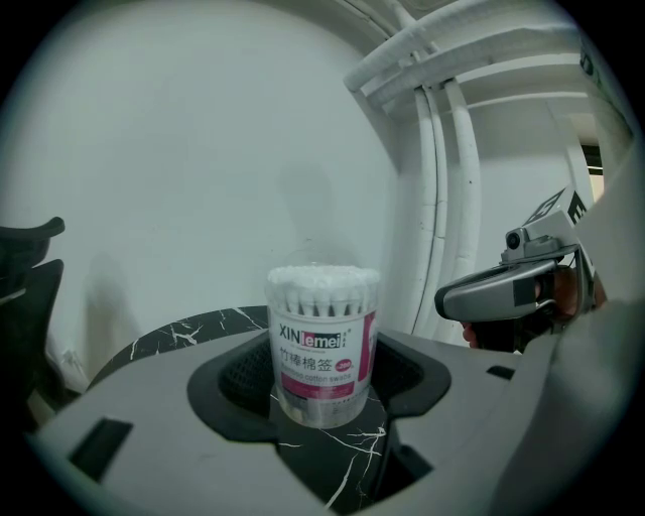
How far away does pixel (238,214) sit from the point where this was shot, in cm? 52.5 centimetres
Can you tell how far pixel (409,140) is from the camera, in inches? 34.5 inches
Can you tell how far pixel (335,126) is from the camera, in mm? 674 millimetres
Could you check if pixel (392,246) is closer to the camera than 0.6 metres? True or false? false
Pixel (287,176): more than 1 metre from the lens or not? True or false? false
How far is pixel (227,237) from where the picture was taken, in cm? 51.6 centimetres
